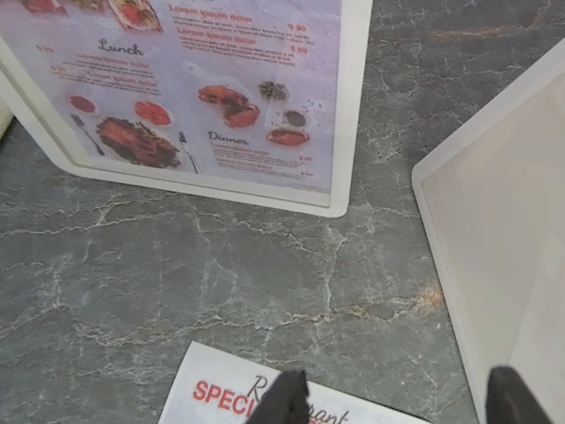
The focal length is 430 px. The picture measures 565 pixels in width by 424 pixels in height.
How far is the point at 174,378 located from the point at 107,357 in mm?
37

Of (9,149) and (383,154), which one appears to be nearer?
(383,154)

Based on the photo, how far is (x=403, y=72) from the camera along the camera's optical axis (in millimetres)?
283

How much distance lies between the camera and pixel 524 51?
27.5 cm

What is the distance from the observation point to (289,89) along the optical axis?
0.597ft

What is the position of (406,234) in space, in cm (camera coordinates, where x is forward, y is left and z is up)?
(26.3, -7.7, -1.3)

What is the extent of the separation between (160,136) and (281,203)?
7.5 centimetres

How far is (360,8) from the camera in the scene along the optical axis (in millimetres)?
138

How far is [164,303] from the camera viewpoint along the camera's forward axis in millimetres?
273

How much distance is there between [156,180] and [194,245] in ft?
0.137

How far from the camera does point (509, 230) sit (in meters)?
0.184

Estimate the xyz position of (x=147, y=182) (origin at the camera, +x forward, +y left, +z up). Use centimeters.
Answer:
(28.2, 7.5, 1.9)

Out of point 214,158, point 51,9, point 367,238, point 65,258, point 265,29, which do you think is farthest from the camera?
point 65,258

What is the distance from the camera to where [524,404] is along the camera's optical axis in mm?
77

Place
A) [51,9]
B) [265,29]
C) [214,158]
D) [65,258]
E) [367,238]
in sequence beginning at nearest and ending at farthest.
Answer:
1. [265,29]
2. [51,9]
3. [214,158]
4. [367,238]
5. [65,258]

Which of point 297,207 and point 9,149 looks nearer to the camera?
point 297,207

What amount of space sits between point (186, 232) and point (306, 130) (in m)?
0.110

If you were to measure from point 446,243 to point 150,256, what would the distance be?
0.170 meters

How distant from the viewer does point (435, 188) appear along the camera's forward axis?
0.781 feet

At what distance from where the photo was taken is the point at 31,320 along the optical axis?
281mm

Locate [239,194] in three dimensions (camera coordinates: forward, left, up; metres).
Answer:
(0.269, 0.023, 0.011)

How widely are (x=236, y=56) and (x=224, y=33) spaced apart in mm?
10
